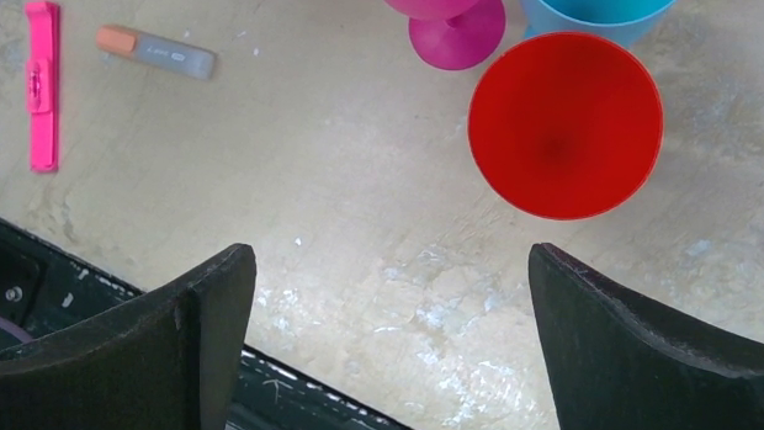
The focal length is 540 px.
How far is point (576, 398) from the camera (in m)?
0.112
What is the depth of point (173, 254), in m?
0.465
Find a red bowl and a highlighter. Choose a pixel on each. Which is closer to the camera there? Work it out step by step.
Red bowl: pixel (566, 104), depth ≈ 27.6 cm
Highlighter: pixel (142, 47), depth ≈ 46.6 cm
Compare the depths: 27.6 < 46.6
Answer: red bowl
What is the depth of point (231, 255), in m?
0.132
